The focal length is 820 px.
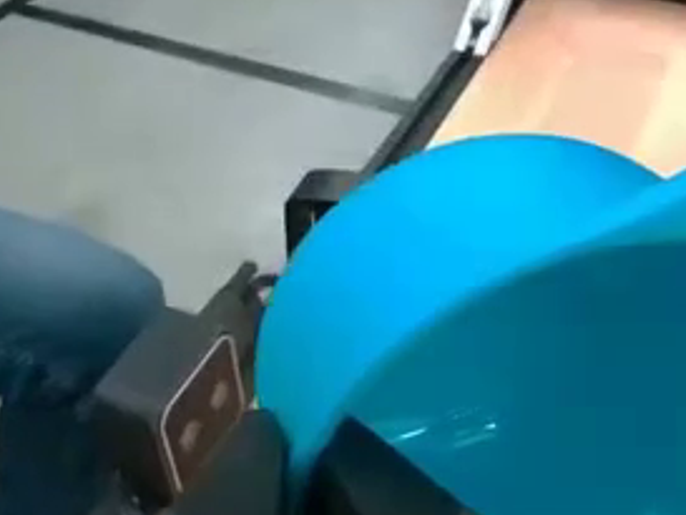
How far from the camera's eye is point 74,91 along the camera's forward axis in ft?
6.443

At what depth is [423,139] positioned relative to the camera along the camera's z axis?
0.422m

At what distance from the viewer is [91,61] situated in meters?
2.069

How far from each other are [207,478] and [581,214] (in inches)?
2.08

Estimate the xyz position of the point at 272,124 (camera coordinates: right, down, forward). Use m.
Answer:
(-0.168, -0.304, 1.882)

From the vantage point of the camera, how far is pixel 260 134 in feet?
6.085

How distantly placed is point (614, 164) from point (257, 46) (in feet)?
6.929

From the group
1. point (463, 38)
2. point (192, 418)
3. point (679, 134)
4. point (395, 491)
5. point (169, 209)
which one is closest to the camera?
point (395, 491)

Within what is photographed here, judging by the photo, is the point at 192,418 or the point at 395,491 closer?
the point at 395,491

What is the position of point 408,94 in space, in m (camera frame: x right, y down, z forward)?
(0.142, -0.382, 1.991)

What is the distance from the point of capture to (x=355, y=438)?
93 millimetres

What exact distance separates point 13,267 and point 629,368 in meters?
0.573

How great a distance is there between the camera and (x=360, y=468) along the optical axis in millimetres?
84

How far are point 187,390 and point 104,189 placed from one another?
1.529m

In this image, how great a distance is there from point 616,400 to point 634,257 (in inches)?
0.98

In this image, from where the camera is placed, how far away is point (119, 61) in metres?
2.072

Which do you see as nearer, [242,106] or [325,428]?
[325,428]

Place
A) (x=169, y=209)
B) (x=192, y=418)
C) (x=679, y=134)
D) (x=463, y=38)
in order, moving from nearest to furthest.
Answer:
1. (x=192, y=418)
2. (x=679, y=134)
3. (x=463, y=38)
4. (x=169, y=209)

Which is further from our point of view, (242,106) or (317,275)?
(242,106)

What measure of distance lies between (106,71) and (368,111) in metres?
0.679

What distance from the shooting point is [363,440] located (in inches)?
3.63

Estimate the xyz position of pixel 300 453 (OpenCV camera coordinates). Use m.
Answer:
(-0.005, 0.022, 0.090)

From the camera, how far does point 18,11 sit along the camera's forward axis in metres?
2.278
